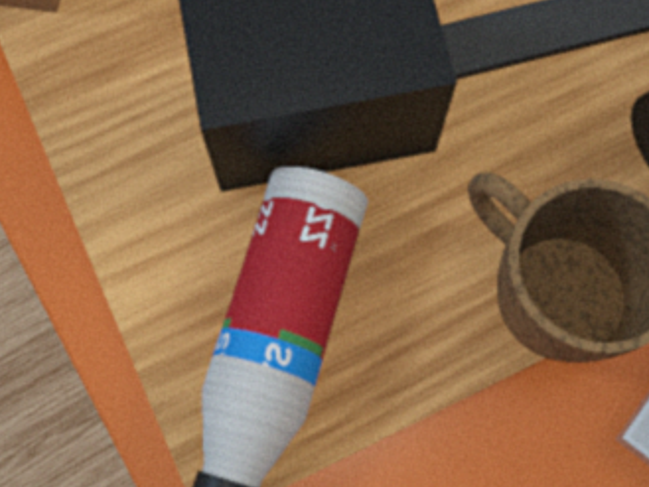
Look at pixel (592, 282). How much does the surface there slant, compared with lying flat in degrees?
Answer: 0
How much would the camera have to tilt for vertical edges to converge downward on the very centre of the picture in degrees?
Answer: 16
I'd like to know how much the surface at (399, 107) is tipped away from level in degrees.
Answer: 90
